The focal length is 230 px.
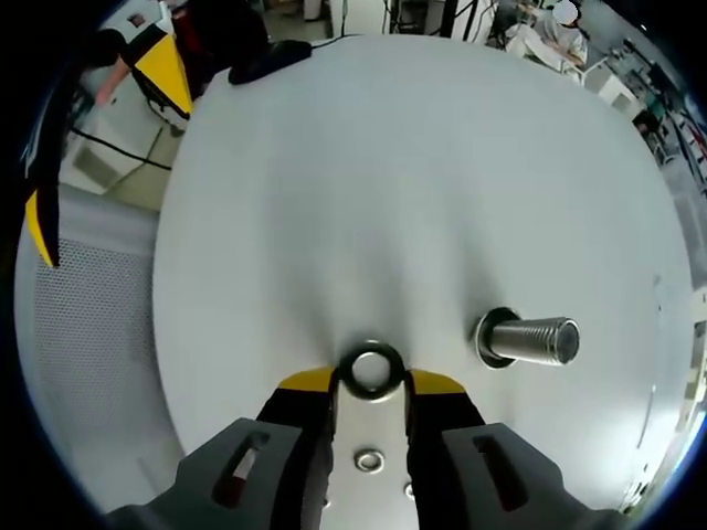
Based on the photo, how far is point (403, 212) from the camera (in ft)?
0.463

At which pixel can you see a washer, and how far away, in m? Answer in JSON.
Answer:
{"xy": [348, 370], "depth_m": 0.121}

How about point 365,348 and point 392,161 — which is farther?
point 392,161

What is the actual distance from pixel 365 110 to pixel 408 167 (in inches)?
2.75

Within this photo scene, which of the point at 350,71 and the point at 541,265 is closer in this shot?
the point at 541,265

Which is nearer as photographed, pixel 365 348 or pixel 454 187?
pixel 365 348

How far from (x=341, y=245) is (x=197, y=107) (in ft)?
0.911

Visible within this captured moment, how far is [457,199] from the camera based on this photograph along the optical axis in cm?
14.3

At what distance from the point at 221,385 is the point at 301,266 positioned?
0.320 feet

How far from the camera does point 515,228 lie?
5.41 inches

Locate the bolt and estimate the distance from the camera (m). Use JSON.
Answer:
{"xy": [530, 339], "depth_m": 0.072}

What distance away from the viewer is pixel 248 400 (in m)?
0.118

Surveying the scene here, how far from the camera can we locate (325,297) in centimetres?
13.1

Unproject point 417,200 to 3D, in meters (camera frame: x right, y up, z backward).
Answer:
(0.035, 0.045, -0.143)

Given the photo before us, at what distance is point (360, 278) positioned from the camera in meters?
0.133

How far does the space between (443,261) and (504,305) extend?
0.049 metres

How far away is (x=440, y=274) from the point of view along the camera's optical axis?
13.2cm

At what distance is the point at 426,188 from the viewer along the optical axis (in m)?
0.145

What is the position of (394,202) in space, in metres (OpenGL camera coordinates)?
(0.021, 0.042, -0.143)
